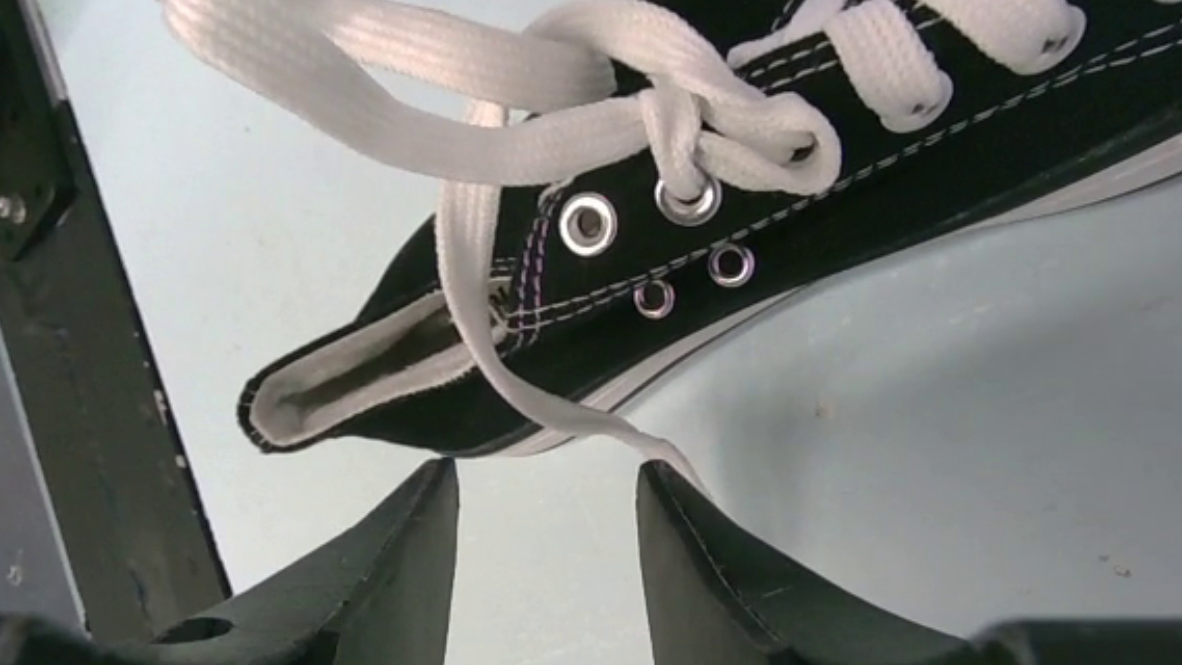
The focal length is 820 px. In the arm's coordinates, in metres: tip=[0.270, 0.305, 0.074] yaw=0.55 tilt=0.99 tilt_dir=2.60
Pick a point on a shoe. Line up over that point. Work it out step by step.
Shoe: pixel (875, 150)
Where the gripper would land: (687, 441)
Error right in the picture ≈ 0.056 m
Error up in the picture ≈ 0.053 m
Picture right, in the arm's axes = (cos(yaw), sin(yaw)) = (cos(0.55), sin(0.55)) = (0.853, 0.523)
Picture up, in the arm's axes = (-sin(yaw), cos(yaw)) = (-0.523, 0.853)
Move = error right * picture right + error up * picture up = 0.056 * (0.853, 0.523) + 0.053 * (-0.523, 0.853) = (0.020, 0.074) m
Target = tip + move = (0.270, 0.305) + (0.020, 0.074) = (0.290, 0.379) m
Length of the move = sqrt(0.020^2 + 0.074^2) = 0.077 m
Lined up before the move (within 0.02 m)? 0.077 >= 0.02, so no
